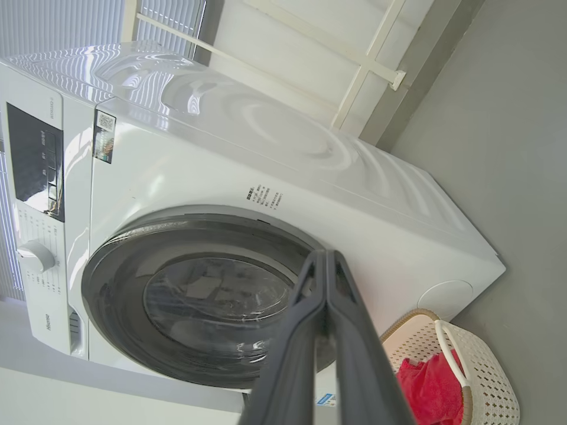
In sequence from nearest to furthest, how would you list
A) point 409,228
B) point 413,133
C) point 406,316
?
point 409,228, point 406,316, point 413,133

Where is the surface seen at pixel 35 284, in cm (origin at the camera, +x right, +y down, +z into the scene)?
(-45.1, 13.2, 55.3)

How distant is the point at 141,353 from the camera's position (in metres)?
0.590

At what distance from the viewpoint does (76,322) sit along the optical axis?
0.606m

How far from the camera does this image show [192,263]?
1.629ft

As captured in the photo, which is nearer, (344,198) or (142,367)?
(344,198)

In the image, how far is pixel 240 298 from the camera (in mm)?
590

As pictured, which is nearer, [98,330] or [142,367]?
[98,330]

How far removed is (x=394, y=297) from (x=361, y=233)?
0.167m

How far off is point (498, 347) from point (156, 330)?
65.0 cm

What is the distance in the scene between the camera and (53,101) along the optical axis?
0.389 metres

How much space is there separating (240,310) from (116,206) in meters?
0.312

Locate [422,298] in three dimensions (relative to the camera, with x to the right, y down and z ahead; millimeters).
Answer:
(263, 165, 518)

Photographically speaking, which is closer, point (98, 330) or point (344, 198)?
point (344, 198)

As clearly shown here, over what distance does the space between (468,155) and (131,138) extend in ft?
2.513

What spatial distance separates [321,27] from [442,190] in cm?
84.6

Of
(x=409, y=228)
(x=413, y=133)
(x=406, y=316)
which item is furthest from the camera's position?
(x=413, y=133)

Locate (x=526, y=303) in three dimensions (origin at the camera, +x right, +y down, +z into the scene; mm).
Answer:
(417, 156, 442)

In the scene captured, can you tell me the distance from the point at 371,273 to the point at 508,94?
0.591 meters

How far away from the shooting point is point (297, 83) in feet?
4.172

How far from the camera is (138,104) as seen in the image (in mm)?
430

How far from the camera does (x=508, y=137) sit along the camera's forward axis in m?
0.624

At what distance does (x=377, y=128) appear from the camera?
121.0 centimetres
